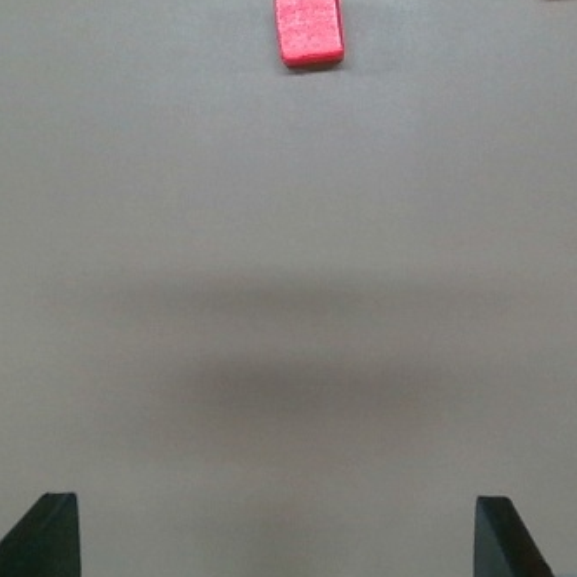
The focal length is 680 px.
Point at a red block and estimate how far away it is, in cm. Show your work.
Pixel: (306, 16)
Endpoints: (278, 32), (340, 25)
Apparent span = sqrt((340 - 278)^2 + (32 - 25)^2) = 62 px
Real span: about 4.9 cm
Depth = focal length * real span / apparent span = 680 * 4.9 / 62 = 53.7 cm
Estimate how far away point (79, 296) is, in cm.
61.8
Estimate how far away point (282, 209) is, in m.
0.599
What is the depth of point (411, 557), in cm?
66.3
